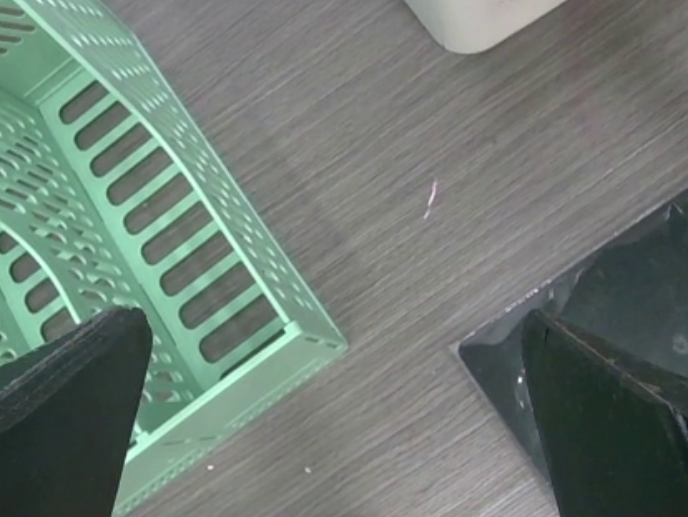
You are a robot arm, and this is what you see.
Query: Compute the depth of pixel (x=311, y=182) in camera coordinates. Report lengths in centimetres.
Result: 37.8 cm
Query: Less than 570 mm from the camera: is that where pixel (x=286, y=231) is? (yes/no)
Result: yes
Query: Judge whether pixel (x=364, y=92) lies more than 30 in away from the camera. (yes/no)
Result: no
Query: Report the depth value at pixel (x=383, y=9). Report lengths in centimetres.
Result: 38.9 cm
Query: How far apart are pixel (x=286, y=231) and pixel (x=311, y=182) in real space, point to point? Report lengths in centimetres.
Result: 3.2 cm
